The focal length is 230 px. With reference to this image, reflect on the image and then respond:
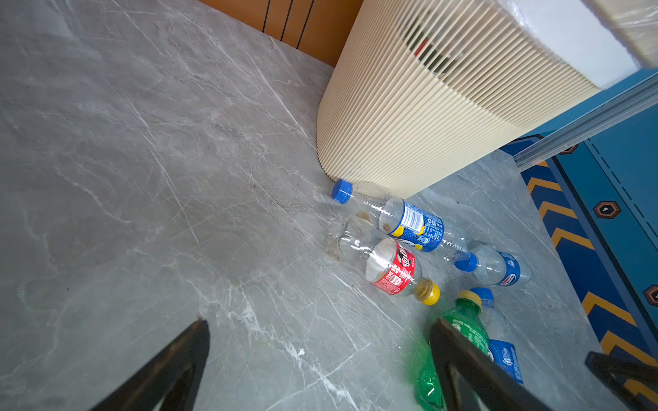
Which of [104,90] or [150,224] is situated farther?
[104,90]

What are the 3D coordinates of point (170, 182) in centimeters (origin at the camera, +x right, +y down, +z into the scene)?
(-17.2, -2.1, 26.5)

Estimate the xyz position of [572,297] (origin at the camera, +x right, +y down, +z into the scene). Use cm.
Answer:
(58.9, 20.9, 53.9)

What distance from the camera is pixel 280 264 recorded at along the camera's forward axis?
0.916ft

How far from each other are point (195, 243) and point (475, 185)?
60.6 centimetres

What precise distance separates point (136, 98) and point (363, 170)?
0.304m

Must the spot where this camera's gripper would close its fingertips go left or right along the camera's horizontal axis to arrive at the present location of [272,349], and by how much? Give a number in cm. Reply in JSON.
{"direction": "left", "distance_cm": 4.9}

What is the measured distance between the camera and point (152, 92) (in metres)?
0.301

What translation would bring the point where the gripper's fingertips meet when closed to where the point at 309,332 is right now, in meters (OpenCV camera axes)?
(-0.012, 0.087, 0.167)

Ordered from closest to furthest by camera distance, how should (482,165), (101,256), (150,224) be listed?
(101,256) < (150,224) < (482,165)

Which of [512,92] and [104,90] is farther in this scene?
[104,90]

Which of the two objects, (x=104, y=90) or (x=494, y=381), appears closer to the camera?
(x=494, y=381)

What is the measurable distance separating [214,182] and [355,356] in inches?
10.24

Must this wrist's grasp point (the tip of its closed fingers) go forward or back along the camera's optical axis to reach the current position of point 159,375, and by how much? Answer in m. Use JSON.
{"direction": "back", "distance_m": 0.028}

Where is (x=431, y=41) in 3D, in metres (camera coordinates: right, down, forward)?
(0.093, -0.125, 0.192)

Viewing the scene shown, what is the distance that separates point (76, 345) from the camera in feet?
0.602

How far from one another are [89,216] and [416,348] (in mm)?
400

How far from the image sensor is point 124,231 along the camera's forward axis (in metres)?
0.227

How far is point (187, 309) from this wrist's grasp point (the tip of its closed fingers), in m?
0.188

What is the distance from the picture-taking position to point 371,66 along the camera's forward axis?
0.251 meters

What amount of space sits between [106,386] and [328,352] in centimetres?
19.5

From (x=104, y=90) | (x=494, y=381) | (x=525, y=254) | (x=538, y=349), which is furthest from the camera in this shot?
(x=525, y=254)

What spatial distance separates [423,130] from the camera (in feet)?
0.822

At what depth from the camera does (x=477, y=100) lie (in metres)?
0.214

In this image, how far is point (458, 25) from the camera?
0.176 metres

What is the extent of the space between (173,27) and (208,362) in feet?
1.442

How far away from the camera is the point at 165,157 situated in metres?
0.274
